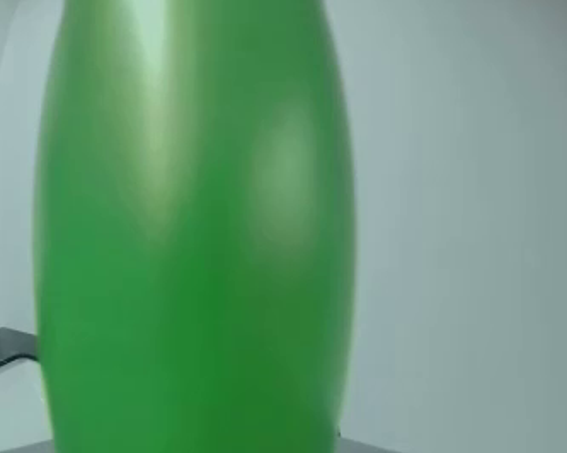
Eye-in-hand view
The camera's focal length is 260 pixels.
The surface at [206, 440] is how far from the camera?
The depth is 1.2 in.
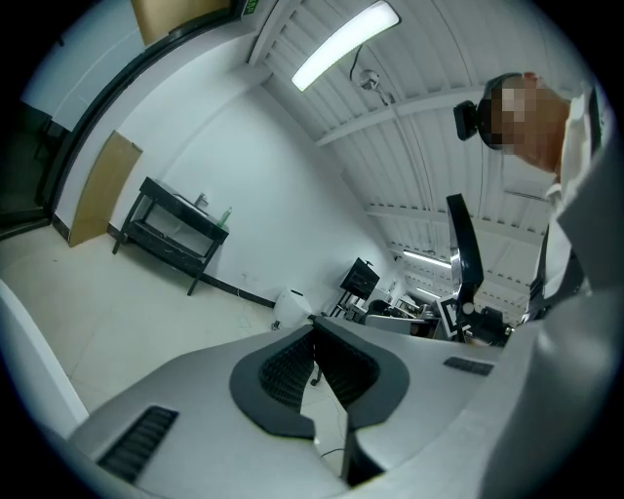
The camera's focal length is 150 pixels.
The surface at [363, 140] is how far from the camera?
The depth is 70.0 in.
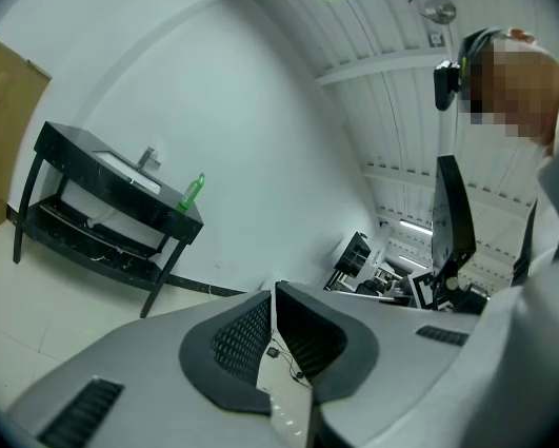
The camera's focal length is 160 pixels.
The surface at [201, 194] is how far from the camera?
The depth is 47.8 in.
